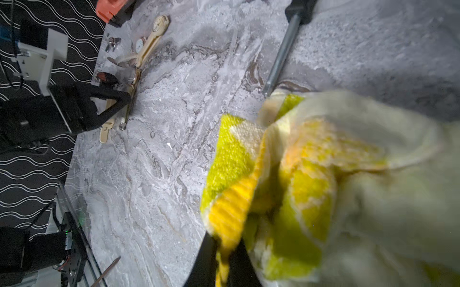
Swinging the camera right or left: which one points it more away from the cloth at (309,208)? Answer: left
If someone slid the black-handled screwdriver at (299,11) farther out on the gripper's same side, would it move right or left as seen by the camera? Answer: right
